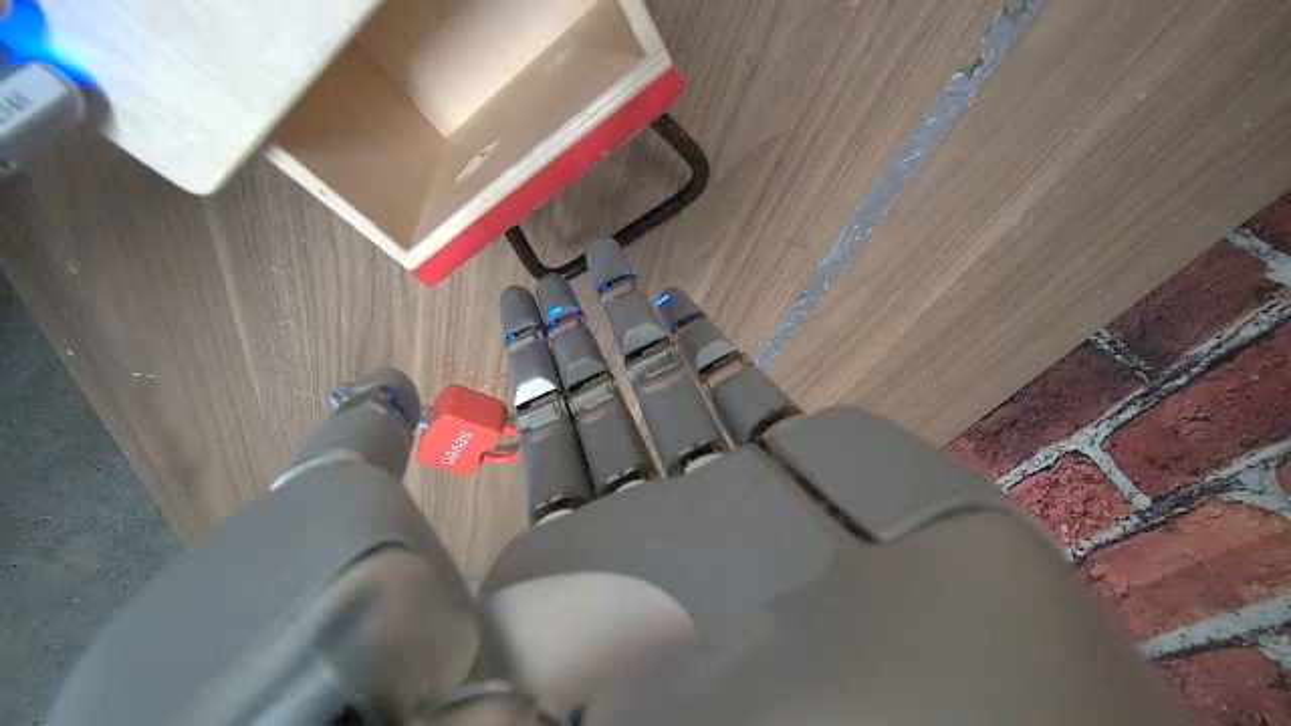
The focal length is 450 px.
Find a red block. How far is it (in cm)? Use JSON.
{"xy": [464, 436], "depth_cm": 33.5}
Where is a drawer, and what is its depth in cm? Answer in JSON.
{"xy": [468, 105], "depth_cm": 21.4}
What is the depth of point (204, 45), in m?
0.108
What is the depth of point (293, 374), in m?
0.319
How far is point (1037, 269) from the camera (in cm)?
32.3
